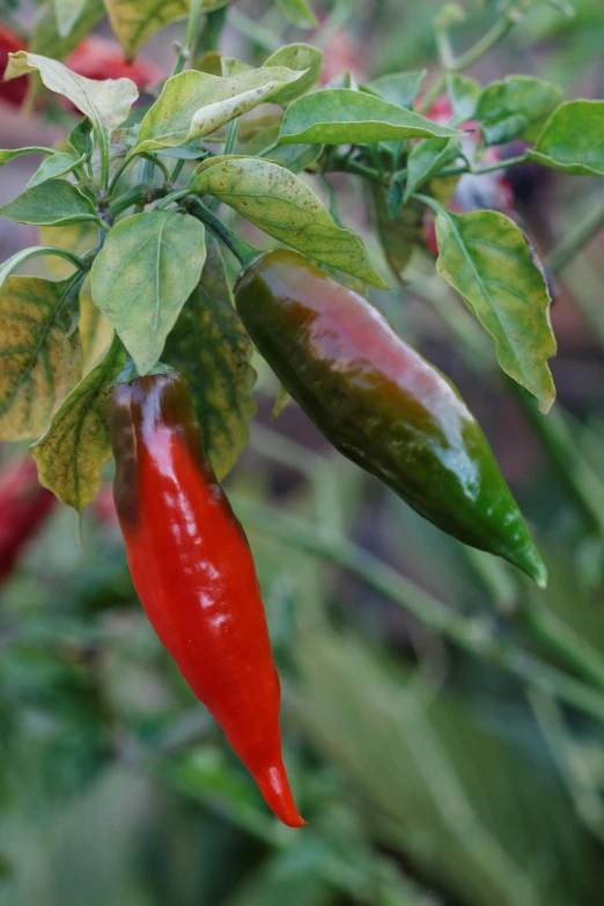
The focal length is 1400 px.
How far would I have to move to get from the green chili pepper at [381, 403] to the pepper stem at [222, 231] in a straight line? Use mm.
Roughly 49 millimeters
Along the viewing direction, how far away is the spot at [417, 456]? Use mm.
Roughly 278 millimeters
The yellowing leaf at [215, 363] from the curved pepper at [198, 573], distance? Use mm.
Roughly 51 millimeters
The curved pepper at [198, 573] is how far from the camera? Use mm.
Roughly 284 millimeters
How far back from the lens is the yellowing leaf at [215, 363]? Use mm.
Roughly 309 millimeters
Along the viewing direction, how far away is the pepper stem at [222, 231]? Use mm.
Roughly 288 millimeters
